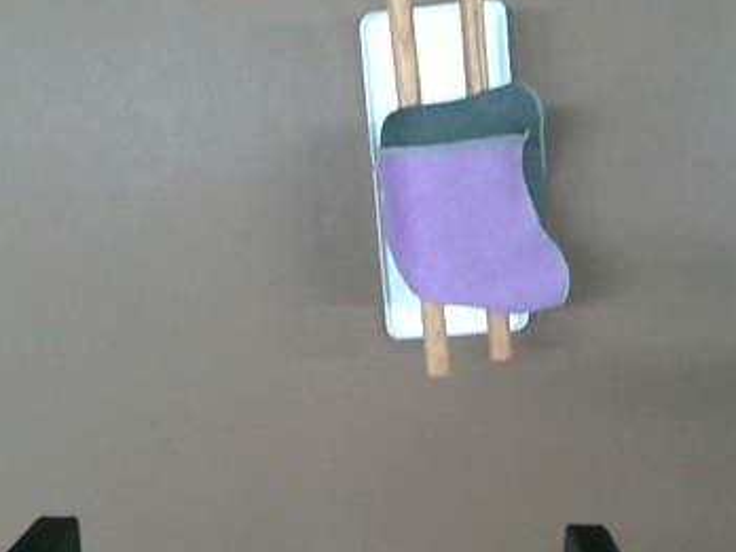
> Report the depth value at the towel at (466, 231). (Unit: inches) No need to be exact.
19 in.
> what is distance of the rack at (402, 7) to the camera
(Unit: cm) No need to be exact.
47 cm.
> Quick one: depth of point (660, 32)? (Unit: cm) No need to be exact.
58 cm.
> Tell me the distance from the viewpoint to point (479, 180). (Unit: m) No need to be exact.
0.49 m.
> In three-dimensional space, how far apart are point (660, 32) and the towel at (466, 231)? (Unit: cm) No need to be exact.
23 cm.
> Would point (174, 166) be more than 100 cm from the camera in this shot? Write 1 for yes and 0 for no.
0
